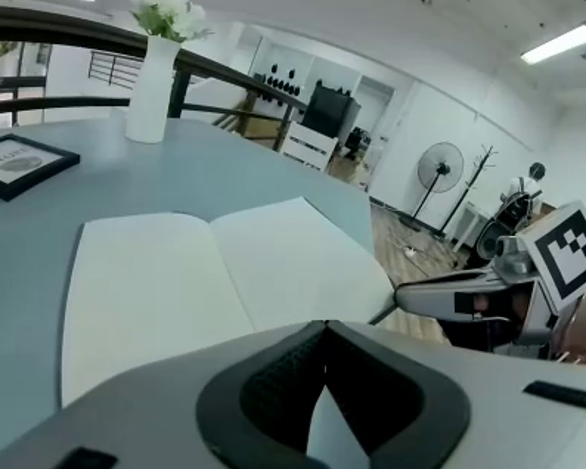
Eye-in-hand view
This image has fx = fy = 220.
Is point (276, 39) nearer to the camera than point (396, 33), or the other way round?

Point (396, 33)

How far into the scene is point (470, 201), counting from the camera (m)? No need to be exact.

2.9 m

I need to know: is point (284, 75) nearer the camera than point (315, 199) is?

No

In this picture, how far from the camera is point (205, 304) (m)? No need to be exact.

0.2 m

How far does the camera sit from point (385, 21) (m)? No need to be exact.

2.3 m

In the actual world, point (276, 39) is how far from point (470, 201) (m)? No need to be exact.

5.1 m

